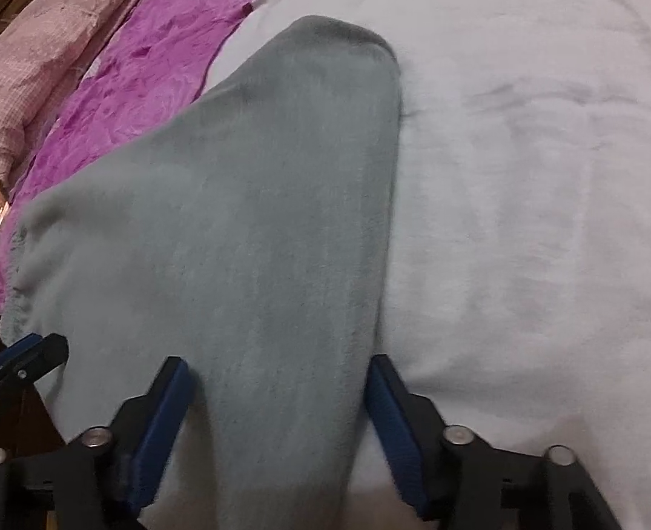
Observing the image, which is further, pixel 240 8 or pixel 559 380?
pixel 240 8

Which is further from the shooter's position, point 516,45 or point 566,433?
point 516,45

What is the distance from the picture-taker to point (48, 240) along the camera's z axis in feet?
0.664

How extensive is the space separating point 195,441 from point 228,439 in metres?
0.014

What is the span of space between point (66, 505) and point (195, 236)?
109 mm

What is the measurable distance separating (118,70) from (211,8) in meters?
0.159

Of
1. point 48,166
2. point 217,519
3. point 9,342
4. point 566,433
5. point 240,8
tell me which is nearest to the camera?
point 566,433

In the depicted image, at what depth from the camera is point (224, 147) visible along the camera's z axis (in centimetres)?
14.8

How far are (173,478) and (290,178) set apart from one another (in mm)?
115

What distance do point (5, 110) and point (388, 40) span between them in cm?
57.4

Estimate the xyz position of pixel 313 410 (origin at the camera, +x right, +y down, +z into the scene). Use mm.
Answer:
(-2, 40, 98)

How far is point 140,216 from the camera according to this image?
0.155 meters

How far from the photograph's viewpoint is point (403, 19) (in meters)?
0.149

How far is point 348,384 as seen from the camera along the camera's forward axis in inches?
3.86

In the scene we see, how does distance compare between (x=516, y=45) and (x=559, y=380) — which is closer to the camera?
(x=559, y=380)

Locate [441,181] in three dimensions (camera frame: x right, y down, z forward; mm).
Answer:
(36, -25, 108)

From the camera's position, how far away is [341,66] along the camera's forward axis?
131 mm

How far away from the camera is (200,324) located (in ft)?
0.404

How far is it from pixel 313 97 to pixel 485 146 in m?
0.067

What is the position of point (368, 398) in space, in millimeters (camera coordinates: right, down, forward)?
(12, 36, 97)

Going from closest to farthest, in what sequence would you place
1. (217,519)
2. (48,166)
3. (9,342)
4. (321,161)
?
(217,519)
(321,161)
(9,342)
(48,166)

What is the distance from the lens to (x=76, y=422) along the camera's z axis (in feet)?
0.488

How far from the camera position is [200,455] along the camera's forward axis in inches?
4.15
